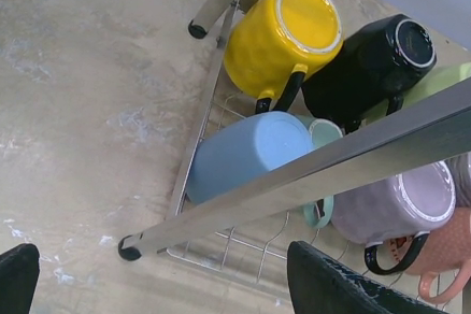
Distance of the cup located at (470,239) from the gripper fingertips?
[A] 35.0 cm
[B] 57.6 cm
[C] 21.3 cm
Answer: A
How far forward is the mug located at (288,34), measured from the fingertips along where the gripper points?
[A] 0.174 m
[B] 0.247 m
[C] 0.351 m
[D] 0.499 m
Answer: B
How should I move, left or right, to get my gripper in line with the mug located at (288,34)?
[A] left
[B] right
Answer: B
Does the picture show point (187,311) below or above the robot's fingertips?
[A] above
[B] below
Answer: B
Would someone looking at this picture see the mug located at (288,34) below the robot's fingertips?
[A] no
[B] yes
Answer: A
